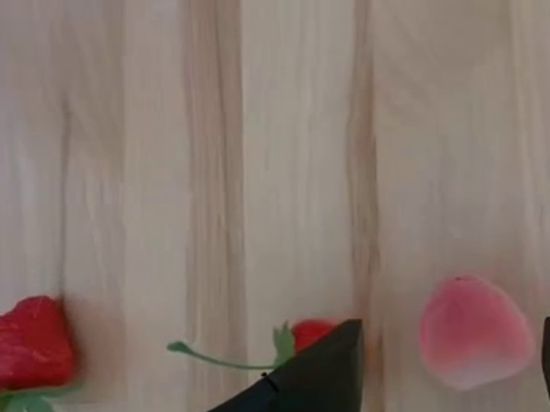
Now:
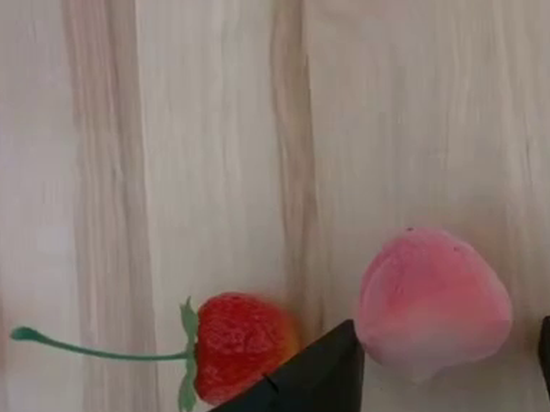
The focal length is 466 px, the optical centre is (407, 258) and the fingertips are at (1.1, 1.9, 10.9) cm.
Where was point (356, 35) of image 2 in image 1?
[413, 120]
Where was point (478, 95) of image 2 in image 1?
[505, 167]
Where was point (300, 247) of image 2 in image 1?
[365, 286]
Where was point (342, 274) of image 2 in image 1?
[398, 308]
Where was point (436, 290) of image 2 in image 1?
[479, 328]
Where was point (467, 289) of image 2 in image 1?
[502, 326]
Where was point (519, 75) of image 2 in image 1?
[536, 153]
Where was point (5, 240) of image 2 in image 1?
[130, 272]
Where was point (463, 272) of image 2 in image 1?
[499, 313]
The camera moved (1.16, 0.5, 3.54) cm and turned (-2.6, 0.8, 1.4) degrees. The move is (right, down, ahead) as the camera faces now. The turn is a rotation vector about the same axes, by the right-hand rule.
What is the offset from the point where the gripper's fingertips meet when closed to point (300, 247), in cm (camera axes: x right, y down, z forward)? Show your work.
Match in image 1: (365, 286)
Lens distortion: small
With the camera's turn undone = (365, 286) rotated by (2.6, -0.8, -1.4) degrees = (359, 266)
Shift in x = 359 - 300 = 59 px
Pixels from centre = 359 - 407 = -48 px
Depth = (focal length * move right - pixels from centre * move ahead) / shift = (466 * 1.16 - (-48) * 3.54) / 59 = (540.56 - (-169.92)) / 59 = 710.48 / 59 = 12.0 cm
Right of the camera = (x - centre x) * depth / focal length = (300 - 407) * 12.0 / 466 = -2.8 cm
Down from the camera = (y - centre y) * depth / focal length = (247 - 258) * 12.0 / 466 = -0.3 cm
Offset = (right, down, depth) - fingertips = (-2.8, -0.3, 12.0) - (1.1, 1.9, 10.9) = (-3.9, -2.2, 1.1) cm
Between the fingers? no
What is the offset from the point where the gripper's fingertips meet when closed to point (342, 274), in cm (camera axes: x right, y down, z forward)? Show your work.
Match in image 1: (398, 308)
Lens distortion: small
With the camera's turn undone = (398, 308) rotated by (2.6, -0.8, -1.4) degrees = (392, 287)
Shift in x = 392 - 342 = 50 px
Pixels from centre = 392 - 407 = -15 px
Depth = (focal length * move right - pixels from centre * move ahead) / shift = (466 * 1.16 - (-15) * 3.54) / 50 = (540.56 - (-53.1)) / 50 = 593.66 / 50 = 11.9 cm
Right of the camera = (x - centre x) * depth / focal length = (342 - 407) * 11.9 / 466 = -1.7 cm
Down from the camera = (y - centre y) * depth / focal length = (274 - 258) * 11.9 / 466 = 0.4 cm
Offset = (right, down, depth) - fingertips = (-1.7, 0.4, 11.9) - (1.1, 1.9, 10.9) = (-2.8, -1.5, 1.0) cm
Between the fingers? maybe
